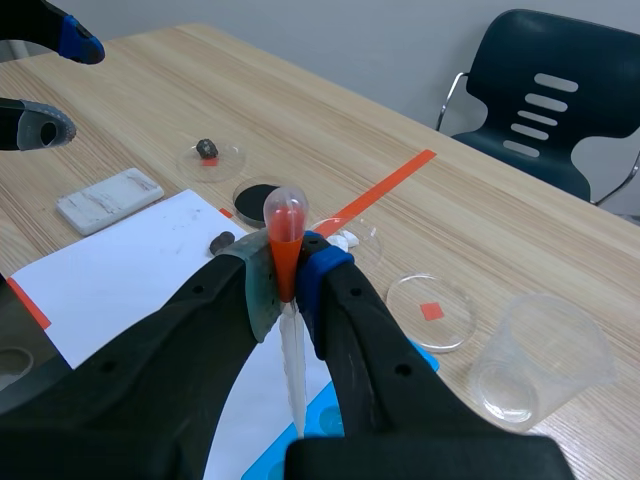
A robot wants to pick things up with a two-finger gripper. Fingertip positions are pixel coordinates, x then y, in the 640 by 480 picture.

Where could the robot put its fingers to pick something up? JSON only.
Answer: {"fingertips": [[184, 154], [231, 152]]}

